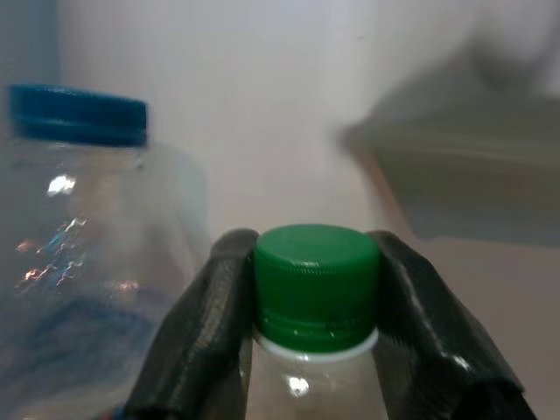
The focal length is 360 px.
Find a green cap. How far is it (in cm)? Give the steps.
Location: (316, 270)
Opposite edges: (256, 288), (377, 288)
Size in the image = 377 - 256 = 121 px
Real size: about 2.5 cm
Depth = focal length * real size / size in the image = 360 * 2.5 / 121 = 7.4 cm
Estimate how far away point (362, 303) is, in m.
0.072
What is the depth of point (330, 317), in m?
0.070
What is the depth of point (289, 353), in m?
0.076
